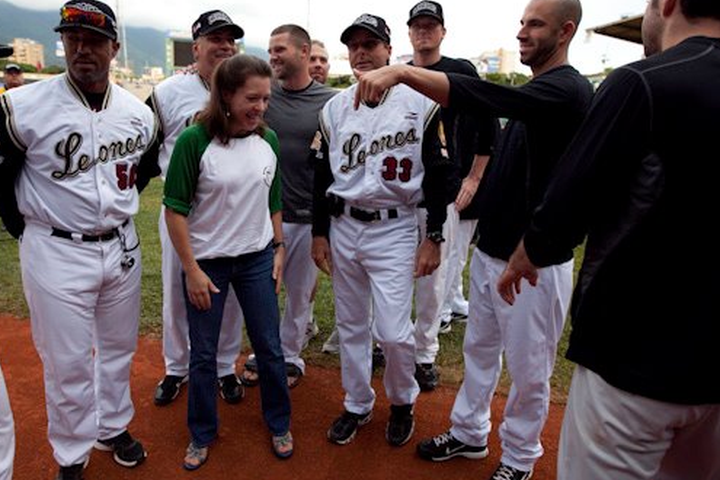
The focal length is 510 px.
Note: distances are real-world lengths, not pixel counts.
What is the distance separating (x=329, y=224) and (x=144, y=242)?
205 inches

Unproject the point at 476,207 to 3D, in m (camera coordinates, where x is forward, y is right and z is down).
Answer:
(4.86, 1.07, -0.32)

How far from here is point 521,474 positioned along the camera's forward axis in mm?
3039

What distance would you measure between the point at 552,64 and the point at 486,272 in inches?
45.9

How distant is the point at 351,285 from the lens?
3.34 meters

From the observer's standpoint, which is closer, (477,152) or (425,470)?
(425,470)

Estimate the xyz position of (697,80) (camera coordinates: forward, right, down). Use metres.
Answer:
(1.49, 0.93, -0.45)

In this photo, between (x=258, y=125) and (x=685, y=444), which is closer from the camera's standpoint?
(x=685, y=444)

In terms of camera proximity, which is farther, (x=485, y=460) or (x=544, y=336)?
(x=485, y=460)

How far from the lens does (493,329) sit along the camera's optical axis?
3110 millimetres

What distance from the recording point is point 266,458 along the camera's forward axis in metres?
3.18

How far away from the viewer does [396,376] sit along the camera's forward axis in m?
3.31

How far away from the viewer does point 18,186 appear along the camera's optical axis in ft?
8.48

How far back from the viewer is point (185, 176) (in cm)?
271

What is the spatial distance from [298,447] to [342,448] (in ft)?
0.92

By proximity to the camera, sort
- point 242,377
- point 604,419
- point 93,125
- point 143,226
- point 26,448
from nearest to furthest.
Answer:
1. point 604,419
2. point 93,125
3. point 26,448
4. point 242,377
5. point 143,226

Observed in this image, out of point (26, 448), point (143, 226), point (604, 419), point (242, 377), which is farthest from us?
point (143, 226)

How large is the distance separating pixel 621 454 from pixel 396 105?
6.95 feet

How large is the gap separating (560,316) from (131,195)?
250cm

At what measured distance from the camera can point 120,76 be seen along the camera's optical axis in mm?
59206

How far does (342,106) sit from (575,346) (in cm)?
207

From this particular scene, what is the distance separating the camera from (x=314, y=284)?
4120 mm

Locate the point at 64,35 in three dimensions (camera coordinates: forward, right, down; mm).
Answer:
(2491, -1563, -1082)
